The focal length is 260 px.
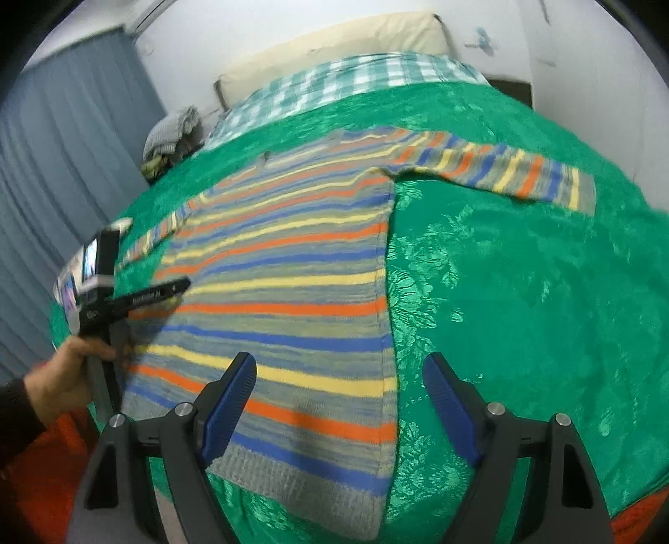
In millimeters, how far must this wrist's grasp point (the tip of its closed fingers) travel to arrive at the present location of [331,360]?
43

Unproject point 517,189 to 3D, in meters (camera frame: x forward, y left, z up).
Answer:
(0.213, -0.191, 0.102)

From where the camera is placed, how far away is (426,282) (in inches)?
7.39

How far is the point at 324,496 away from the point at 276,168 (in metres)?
0.454

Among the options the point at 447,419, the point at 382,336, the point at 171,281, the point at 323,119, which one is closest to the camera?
the point at 447,419

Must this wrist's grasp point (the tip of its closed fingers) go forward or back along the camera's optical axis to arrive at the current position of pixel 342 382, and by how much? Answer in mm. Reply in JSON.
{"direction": "forward", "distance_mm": 28}

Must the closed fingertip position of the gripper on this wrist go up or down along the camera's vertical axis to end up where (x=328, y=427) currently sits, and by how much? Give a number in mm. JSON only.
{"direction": "down", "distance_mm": 50}

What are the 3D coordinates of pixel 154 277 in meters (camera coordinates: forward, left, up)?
(0.321, 0.282, 0.013)

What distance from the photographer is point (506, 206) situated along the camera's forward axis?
0.690 feet

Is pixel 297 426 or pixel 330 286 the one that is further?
pixel 330 286

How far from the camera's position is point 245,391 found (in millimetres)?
99

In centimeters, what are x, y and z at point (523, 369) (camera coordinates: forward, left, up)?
(12.3, -11.4, -5.2)

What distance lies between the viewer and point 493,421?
0.063 metres

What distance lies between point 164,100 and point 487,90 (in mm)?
2678

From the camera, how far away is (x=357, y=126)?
47.1 centimetres

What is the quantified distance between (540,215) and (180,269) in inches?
17.04

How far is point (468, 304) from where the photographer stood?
0.165 m

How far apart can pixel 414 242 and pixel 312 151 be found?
0.299m

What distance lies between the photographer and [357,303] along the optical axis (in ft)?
0.627

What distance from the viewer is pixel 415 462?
4.52 inches

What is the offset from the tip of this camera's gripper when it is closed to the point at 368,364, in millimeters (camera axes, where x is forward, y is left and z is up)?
(31, -18, -15)

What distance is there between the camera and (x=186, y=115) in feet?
5.204

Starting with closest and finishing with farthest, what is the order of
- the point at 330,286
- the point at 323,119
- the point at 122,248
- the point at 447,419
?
the point at 447,419 < the point at 330,286 < the point at 122,248 < the point at 323,119

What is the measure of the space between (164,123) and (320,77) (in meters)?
1.495

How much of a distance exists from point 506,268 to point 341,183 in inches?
8.49

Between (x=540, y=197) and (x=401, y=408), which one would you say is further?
(x=540, y=197)

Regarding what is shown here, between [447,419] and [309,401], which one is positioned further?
[309,401]
